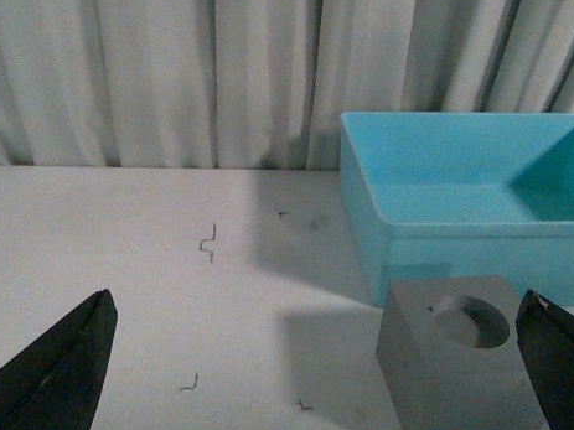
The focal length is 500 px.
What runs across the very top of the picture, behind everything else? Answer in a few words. a pale pleated curtain
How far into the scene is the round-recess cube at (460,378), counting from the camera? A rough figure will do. 31 centimetres
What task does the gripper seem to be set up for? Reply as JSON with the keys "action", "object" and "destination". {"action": "pick and place", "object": "grey block with a round recess", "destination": "blue bin"}
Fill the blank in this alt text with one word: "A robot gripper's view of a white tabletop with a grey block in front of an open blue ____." bin
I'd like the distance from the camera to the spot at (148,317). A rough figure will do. 45 centimetres
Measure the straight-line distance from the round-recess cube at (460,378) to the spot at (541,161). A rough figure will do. 44 centimetres
